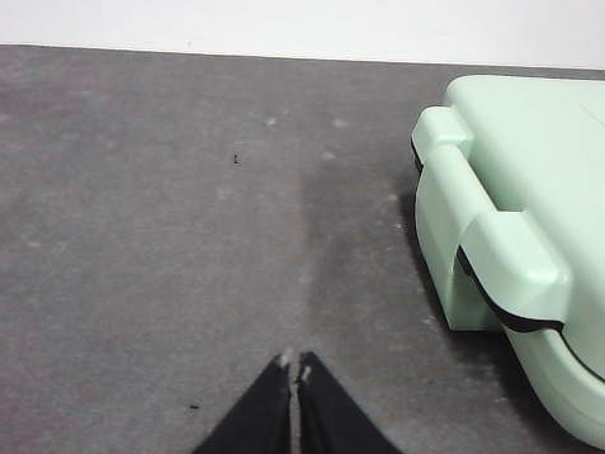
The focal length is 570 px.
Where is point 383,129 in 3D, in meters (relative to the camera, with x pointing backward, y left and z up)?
(-0.522, -0.073, 0.088)

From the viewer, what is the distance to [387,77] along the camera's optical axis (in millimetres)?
643

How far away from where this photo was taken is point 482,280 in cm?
24.2

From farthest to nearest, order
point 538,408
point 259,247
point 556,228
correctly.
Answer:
1. point 259,247
2. point 538,408
3. point 556,228

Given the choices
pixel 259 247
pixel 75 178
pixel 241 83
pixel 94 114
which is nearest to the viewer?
pixel 259 247

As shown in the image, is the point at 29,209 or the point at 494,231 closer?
the point at 494,231

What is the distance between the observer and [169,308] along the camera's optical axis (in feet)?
1.00

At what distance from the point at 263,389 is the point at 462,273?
0.20 meters

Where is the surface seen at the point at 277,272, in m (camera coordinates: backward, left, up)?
(-0.339, 0.015, -0.027)

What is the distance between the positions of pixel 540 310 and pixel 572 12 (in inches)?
23.13

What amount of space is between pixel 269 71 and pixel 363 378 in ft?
1.48

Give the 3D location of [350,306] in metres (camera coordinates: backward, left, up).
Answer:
(-0.316, -0.026, -0.044)

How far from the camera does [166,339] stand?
11.30 inches

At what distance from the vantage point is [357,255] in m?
0.36

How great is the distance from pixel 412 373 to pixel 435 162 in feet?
0.38

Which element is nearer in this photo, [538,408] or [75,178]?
[538,408]

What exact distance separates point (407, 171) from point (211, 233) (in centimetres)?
17.3

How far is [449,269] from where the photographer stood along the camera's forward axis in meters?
0.29

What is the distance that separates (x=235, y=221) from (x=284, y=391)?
0.933ft

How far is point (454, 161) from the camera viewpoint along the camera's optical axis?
31.1cm

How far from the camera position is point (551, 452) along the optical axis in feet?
0.80

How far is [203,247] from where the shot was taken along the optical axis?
35.4cm

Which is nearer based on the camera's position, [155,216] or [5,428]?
[5,428]
